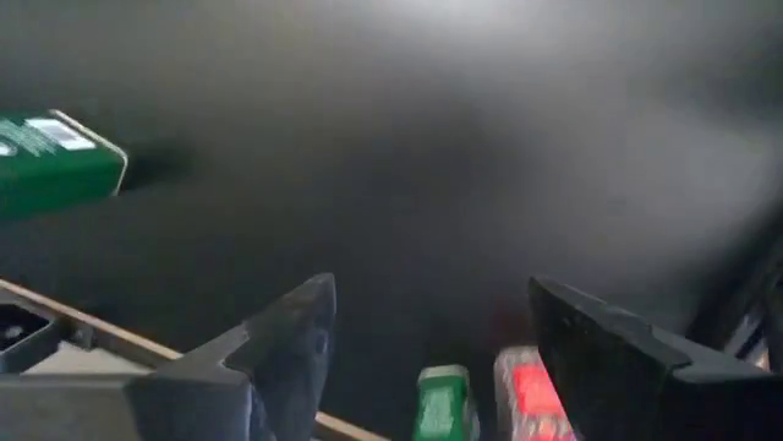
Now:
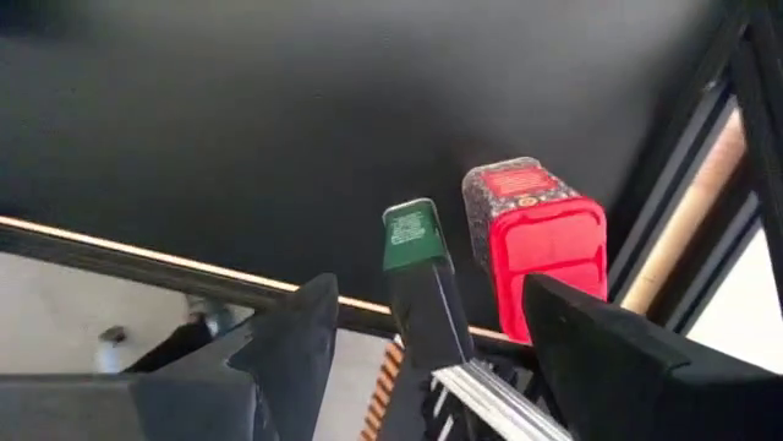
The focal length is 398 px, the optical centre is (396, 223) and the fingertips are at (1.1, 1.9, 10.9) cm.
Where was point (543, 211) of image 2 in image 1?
out of view
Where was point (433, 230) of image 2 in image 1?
[462, 418]
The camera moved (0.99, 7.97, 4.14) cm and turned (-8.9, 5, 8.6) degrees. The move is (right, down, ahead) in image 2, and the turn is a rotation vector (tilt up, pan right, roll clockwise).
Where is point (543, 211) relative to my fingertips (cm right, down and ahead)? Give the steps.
Match in image 1: out of view, so can't triangulate
Depth by eye ≈ 16.4 cm
Right of the camera = (x - centre x) * depth / focal length = (543 - 396) * 16.4 / 398 = 6.1 cm
Down from the camera = (y - centre y) * depth / focal length = (211 - 223) * 16.4 / 398 = -0.5 cm
From the fingertips = (right, down, depth) - fingertips = (6.1, -0.5, 16.4) - (1.1, 1.9, 10.9) = (5.0, -2.4, 5.5) cm
Between the fingers? no
